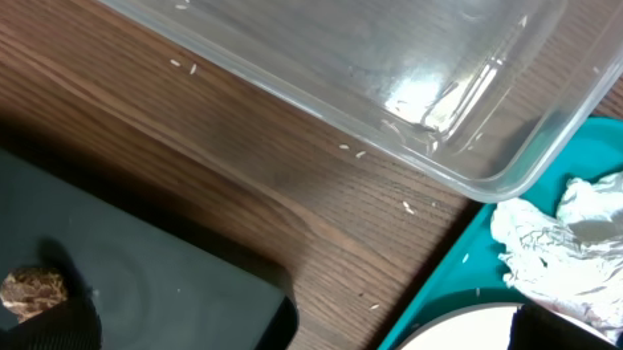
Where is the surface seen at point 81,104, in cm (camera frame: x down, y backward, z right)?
(-4.7, -27.9, -15.1)

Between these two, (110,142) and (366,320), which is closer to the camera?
(110,142)

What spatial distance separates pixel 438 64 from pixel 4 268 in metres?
0.333

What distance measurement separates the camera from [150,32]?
26.7cm

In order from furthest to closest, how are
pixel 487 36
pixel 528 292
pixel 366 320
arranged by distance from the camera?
pixel 366 320 → pixel 528 292 → pixel 487 36

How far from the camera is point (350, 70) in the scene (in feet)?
0.877

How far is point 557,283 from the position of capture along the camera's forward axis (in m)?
0.273

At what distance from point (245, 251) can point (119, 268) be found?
0.092 metres

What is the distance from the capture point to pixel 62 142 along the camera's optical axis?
28.6 cm

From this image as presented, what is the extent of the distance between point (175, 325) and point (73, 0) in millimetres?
230

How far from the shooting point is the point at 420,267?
298 mm

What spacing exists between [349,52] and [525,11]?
106 mm

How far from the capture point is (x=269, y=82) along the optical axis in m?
0.267

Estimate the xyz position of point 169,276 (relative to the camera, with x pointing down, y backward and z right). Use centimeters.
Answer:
(7.2, -30.4, -10.1)

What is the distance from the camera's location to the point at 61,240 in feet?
0.987

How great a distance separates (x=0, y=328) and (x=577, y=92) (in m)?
0.400

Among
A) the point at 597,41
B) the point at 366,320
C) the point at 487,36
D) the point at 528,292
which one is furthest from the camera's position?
the point at 366,320

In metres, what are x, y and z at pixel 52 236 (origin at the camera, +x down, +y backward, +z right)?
(0.044, -0.300, -0.183)

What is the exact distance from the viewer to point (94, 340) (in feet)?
0.309

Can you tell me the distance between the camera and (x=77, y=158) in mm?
288

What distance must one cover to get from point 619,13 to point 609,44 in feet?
0.046

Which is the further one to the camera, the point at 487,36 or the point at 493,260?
the point at 493,260

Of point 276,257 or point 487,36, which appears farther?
point 276,257
